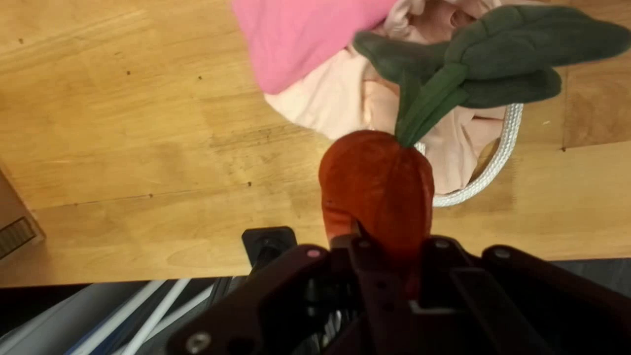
Query: What's the depth of point (104,307) in this frame? Reply in plain English.
Result: That's 1246 mm.
Query: Please identify which of point (476,268) and point (501,54) is nearest the camera. Reply in plain English.
Result: I'd say point (476,268).
Query: From the camera, how far is point (339,180)? Reply in plain English.
Result: Looks like 156 mm.
